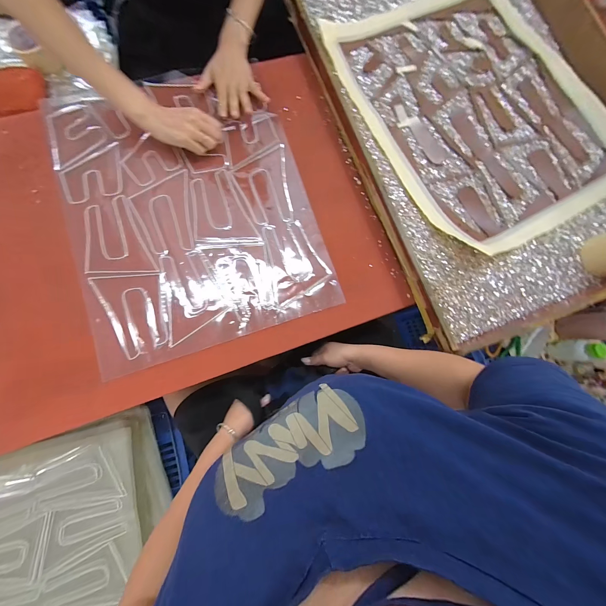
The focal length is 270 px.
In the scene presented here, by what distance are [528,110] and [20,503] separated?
1.376 meters

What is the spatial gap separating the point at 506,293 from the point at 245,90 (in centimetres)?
65.5

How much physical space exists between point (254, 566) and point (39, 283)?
55.2 cm

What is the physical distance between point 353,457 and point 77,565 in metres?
0.727

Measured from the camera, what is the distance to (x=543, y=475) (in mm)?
161

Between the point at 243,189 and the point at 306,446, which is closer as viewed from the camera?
the point at 306,446

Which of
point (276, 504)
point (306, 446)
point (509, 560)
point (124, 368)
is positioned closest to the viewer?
point (509, 560)

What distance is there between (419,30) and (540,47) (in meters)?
0.303

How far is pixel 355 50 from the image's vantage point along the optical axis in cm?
58.6

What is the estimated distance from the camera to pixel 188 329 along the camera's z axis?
0.470 meters

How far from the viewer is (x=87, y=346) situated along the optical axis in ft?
1.495

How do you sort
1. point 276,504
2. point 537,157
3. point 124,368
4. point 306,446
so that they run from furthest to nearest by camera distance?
1. point 537,157
2. point 124,368
3. point 306,446
4. point 276,504

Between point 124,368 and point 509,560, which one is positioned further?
point 124,368

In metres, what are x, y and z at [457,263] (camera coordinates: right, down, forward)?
(0.302, -0.078, 0.519)

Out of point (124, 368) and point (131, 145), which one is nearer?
point (124, 368)

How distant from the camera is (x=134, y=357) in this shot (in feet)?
1.484

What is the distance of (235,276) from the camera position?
1.629 ft

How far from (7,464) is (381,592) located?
2.634 feet

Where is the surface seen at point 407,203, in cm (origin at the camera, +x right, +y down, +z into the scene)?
(20.8, -19.9, 52.7)

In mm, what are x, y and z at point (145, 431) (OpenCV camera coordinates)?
(-383, 314, 647)

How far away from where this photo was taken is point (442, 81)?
593 millimetres

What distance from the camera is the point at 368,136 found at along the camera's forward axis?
542mm

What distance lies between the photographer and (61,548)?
54.2 cm
